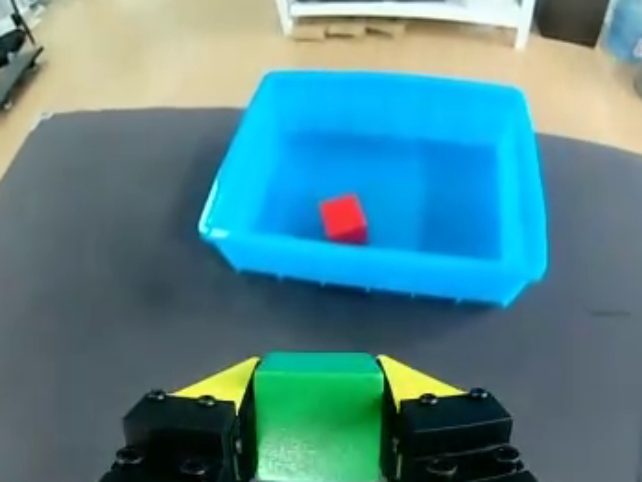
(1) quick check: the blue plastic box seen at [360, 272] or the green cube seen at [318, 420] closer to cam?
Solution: the green cube
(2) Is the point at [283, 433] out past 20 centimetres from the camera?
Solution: no
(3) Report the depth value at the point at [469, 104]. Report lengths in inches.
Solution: around 11.7 inches
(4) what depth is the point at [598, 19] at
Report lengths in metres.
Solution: around 1.239 metres
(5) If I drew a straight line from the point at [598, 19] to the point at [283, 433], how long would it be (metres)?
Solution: around 2.020 metres
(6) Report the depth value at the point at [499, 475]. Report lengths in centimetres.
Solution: around 6.3 centimetres
